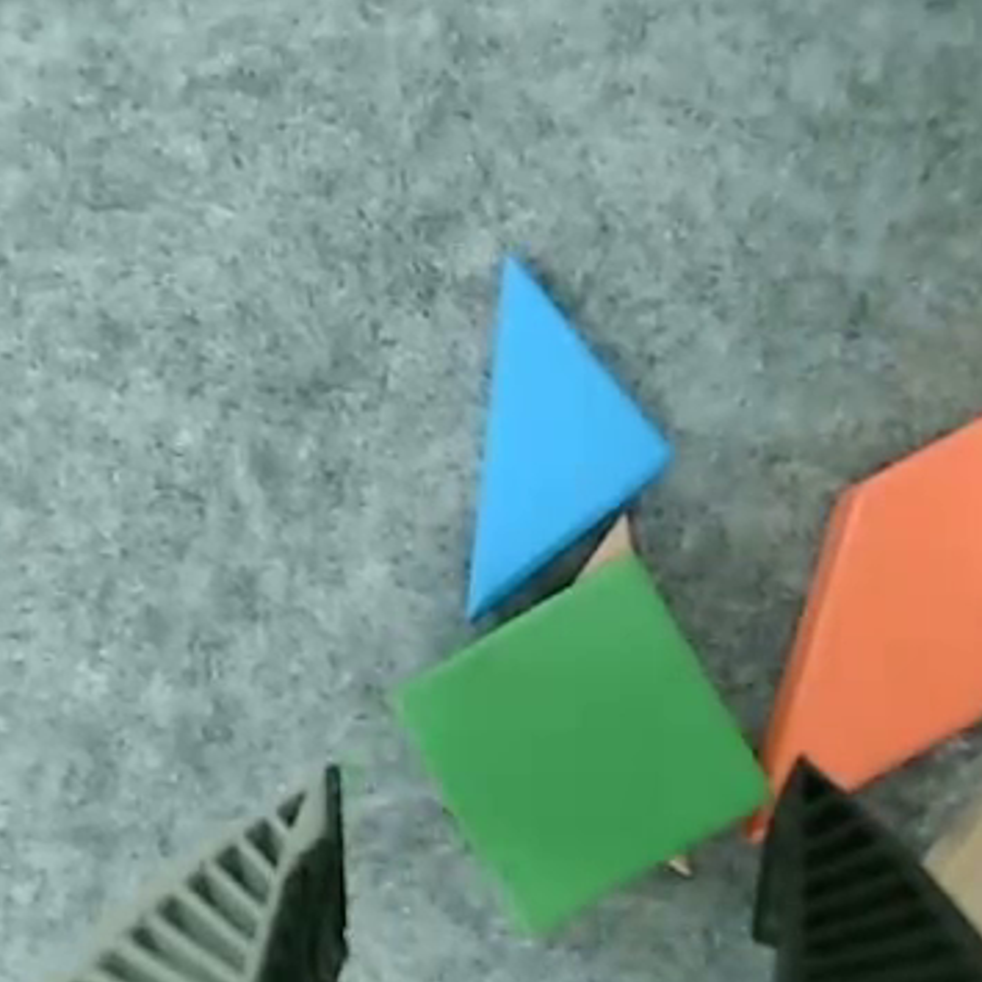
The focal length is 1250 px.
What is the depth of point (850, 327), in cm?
15.6
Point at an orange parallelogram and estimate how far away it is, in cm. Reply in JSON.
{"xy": [928, 598], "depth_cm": 14.9}
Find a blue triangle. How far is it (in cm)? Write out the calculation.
Location: (549, 446)
Edge pixels: (484, 438), (668, 459)
Apparent size = sqrt((668 - 484)^2 + (459 - 438)^2) = 185 px
True size ≈ 2.2 cm
Depth = focal length * true size / apparent size = 1250 * 2.2 / 185 = 14.9 cm
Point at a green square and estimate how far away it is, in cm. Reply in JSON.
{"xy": [576, 737], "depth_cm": 14.0}
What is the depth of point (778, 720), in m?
0.153
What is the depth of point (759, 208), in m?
0.155
